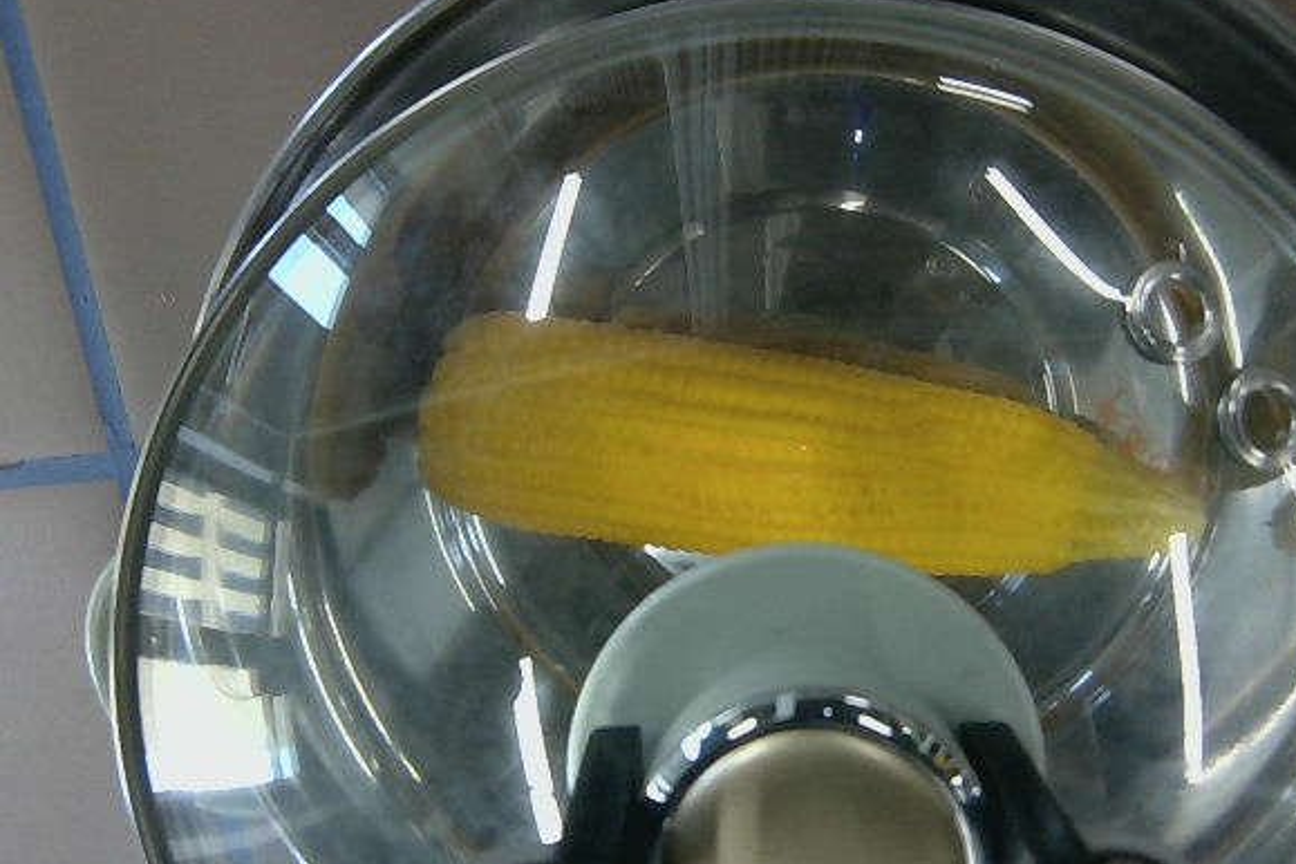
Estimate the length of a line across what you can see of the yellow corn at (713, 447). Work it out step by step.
Physical span ≈ 16.9 cm
Edges: (424, 407), (1200, 515)
Span in pixels = √((1200 − 424)² + (515 − 407)²) = 783 px
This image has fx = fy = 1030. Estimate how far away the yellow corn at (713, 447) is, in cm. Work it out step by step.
Depth = focal length × physical span / span in pixels = 1030 × 16.9 / 783 = 22.2 cm
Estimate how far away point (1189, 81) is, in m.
0.171
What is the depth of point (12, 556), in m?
0.370
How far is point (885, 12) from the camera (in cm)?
17.7
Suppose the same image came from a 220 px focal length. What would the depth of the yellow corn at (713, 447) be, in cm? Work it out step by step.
Depth = focal length × physical span / span in pixels = 220 × 16.9 / 783 = 4.7 cm
